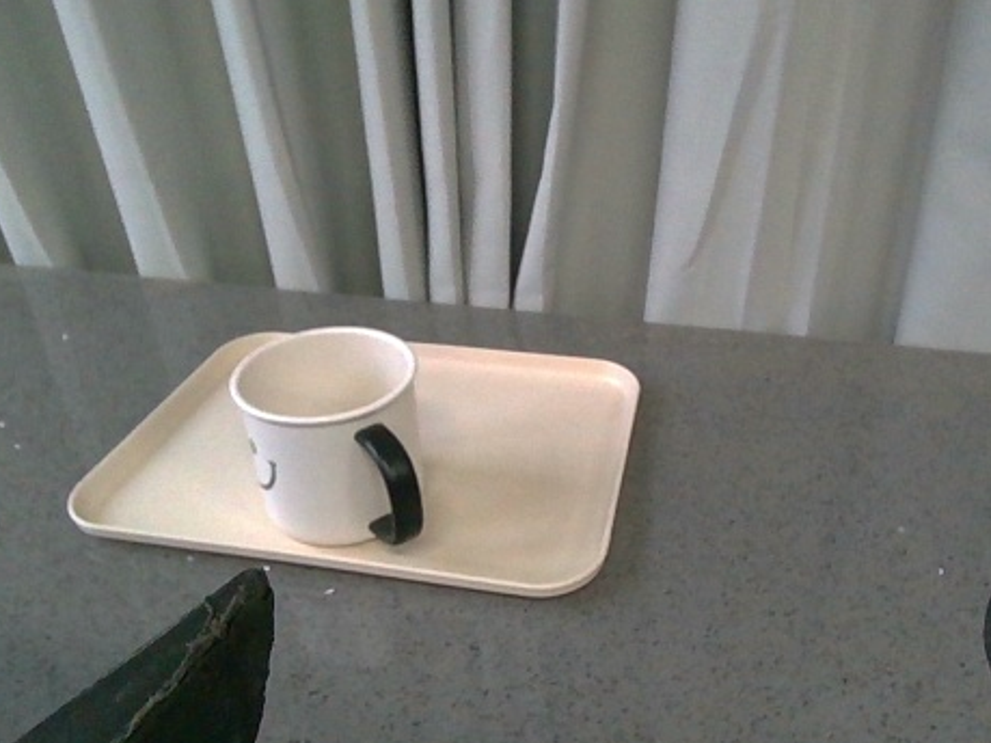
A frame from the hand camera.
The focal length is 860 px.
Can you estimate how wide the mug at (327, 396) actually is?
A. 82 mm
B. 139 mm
A
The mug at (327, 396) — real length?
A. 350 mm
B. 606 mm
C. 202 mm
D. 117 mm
D
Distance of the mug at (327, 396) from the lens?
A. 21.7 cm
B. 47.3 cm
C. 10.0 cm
B
